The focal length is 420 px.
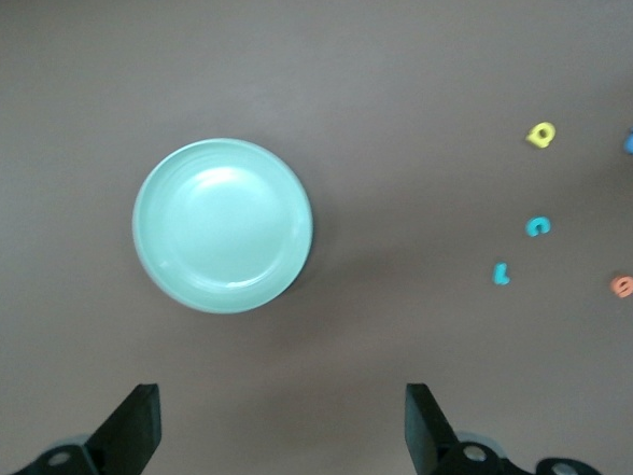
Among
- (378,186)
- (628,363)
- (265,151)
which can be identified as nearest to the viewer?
(265,151)

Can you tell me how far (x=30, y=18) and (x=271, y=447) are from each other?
58.1 centimetres

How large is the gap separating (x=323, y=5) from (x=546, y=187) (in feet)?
1.097

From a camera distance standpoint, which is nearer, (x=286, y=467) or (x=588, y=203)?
(x=588, y=203)

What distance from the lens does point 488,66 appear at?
472mm

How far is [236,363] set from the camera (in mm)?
526

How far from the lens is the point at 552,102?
48.3 centimetres

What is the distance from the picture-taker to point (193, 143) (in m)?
0.472

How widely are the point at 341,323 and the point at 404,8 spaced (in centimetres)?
37.1

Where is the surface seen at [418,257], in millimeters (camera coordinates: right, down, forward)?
(124, 25, 511)

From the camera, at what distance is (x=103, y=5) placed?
0.440 metres

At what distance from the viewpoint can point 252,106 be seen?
1.535 feet

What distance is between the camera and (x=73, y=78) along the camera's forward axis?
453 mm

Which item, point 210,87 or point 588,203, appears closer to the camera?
point 210,87

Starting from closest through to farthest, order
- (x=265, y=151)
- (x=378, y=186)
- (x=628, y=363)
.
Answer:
1. (x=265, y=151)
2. (x=378, y=186)
3. (x=628, y=363)

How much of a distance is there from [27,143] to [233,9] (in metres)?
0.277

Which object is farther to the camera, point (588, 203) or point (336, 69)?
point (588, 203)

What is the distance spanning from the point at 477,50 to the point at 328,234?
268 millimetres

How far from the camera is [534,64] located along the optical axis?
1.554ft

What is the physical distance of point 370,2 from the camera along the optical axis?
0.453 meters

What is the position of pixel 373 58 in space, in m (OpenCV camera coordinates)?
(0.063, -0.200, 0.465)

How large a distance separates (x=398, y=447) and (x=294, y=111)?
17.83 inches

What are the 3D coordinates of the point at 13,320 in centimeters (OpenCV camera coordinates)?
(-37.2, 10.2, 50.2)
